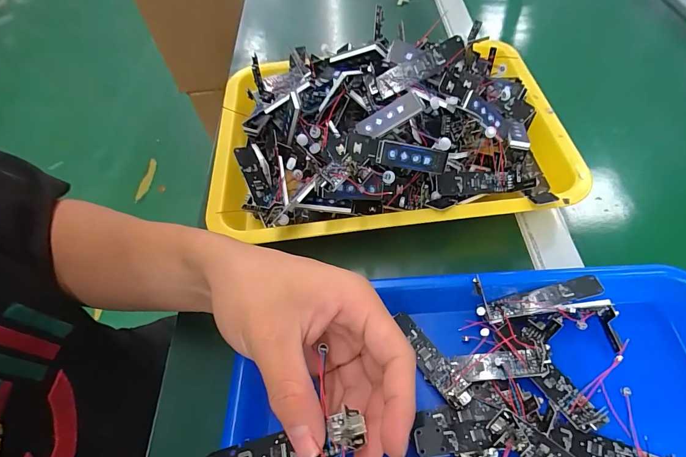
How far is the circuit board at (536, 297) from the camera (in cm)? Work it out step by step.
Edges: (484, 316), (602, 286)
Real size ≈ 8.6 cm
Apparent size = √((602 - 484)² + (316 - 286)²) = 122 px
Focal length ≈ 350 px
Distance = focal length × real size / apparent size = 350 × 8.6 / 122 = 24.7 cm
